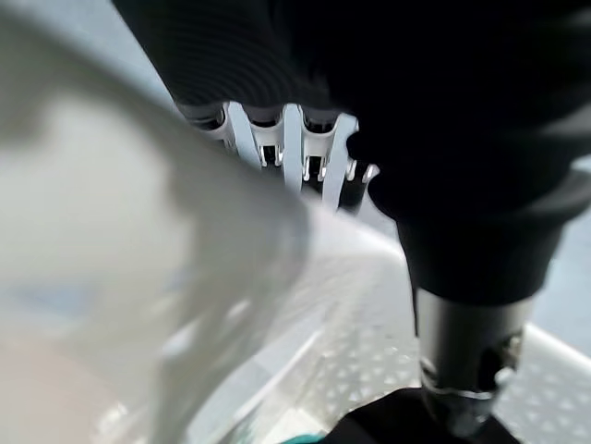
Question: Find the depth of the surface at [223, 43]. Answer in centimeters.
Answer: around 6.6 cm

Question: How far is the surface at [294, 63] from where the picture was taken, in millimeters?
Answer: around 60 mm

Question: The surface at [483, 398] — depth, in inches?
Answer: around 2.7 in

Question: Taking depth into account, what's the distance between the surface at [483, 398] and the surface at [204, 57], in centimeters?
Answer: around 10.8 cm

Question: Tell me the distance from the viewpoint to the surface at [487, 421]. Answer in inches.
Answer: around 3.4 in

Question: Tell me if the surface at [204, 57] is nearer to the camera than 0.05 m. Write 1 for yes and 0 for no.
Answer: 0

